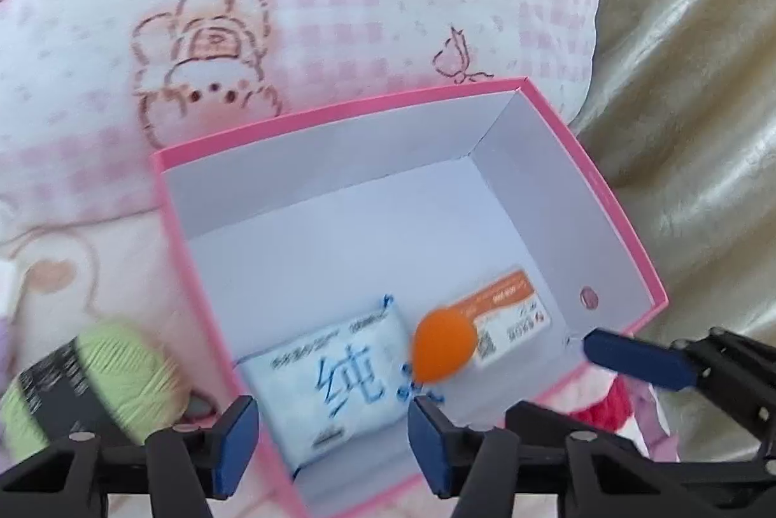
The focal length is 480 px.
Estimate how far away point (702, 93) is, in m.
0.47
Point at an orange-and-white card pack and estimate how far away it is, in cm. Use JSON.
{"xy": [512, 311], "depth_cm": 33.0}
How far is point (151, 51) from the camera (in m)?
0.26
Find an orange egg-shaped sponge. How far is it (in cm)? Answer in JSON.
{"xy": [442, 343], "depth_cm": 28.6}
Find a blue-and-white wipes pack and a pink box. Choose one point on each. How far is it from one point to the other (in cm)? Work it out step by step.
Blue-and-white wipes pack: pixel (331, 381), depth ≈ 29.8 cm
Pink box: pixel (624, 234), depth ≈ 29.5 cm
Gap across the image ≈ 23.3 cm
Depth gap = 29.8 − 29.5 = 0.3 cm
Straight-line distance = √(gap across the image² + depth gap²) = √(23.3² + 0.3²) = 23.3 cm
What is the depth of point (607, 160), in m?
0.66
